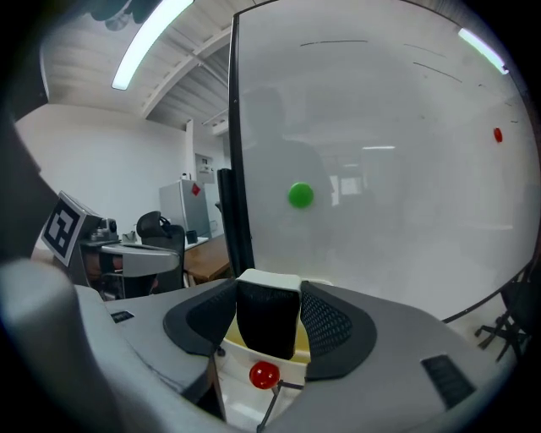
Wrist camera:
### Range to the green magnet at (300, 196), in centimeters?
17.0 cm or so.

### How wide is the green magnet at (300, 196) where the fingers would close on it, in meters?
It measures about 0.036 m.

